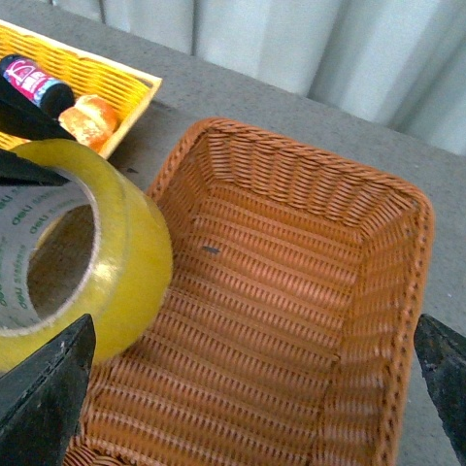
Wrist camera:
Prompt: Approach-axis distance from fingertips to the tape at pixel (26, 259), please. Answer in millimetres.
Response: Approximately 115 mm.

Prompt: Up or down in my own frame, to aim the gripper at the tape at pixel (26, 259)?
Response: Down.

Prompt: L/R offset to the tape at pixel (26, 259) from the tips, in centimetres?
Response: Left 12.1 cm.

